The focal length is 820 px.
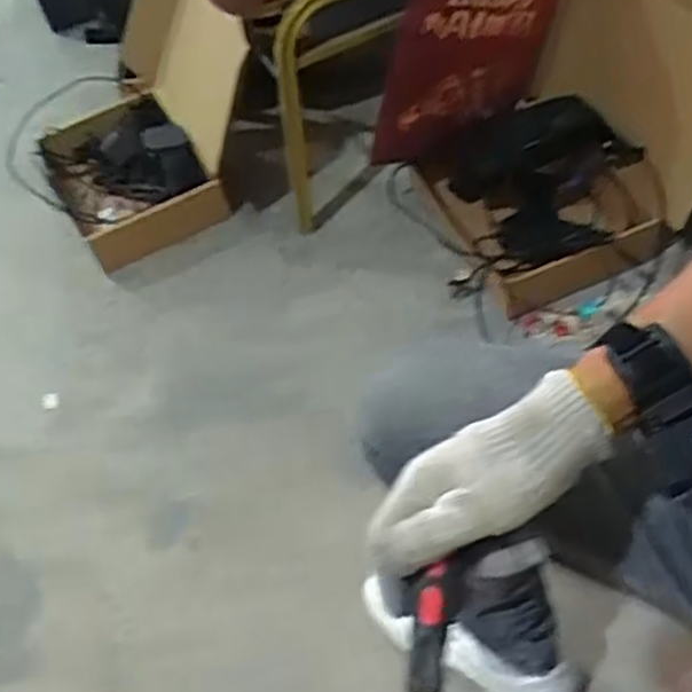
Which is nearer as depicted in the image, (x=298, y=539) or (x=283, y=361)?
(x=298, y=539)

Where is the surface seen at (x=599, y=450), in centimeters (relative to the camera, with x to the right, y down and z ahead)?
(14.5, 6.0, 46.4)

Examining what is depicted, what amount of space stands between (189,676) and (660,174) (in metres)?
0.934

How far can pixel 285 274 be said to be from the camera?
53.51 inches

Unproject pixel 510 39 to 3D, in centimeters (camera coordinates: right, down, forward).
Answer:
(24.7, -45.9, 125.9)

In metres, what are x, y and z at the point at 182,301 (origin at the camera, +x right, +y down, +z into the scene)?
(-0.266, -0.071, 1.339)

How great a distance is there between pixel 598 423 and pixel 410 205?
0.964m

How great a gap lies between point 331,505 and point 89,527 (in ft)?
1.183

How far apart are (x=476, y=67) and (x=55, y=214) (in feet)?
2.276

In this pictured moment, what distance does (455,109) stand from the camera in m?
1.300

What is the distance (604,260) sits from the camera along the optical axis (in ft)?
3.921

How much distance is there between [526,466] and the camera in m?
0.447

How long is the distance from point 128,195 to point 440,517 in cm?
109.1

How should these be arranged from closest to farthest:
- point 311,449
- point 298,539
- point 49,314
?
point 298,539
point 311,449
point 49,314

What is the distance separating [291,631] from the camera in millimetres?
1003

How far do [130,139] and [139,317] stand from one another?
0.322 m

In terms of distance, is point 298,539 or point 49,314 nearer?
point 298,539

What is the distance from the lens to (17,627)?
41.57 inches

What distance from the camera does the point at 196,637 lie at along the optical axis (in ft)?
3.338

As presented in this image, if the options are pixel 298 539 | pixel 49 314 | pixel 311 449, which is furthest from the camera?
pixel 49 314

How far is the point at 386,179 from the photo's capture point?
1.351m

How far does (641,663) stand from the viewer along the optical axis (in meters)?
0.900

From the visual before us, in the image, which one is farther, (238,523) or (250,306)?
(250,306)
